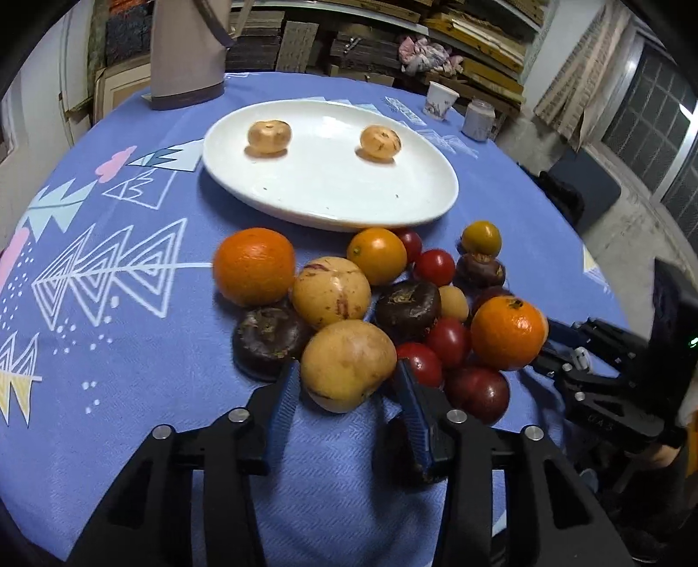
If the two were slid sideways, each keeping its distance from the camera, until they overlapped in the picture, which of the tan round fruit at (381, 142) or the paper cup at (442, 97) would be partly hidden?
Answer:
the paper cup
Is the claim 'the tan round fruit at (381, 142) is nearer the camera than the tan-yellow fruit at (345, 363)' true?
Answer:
no
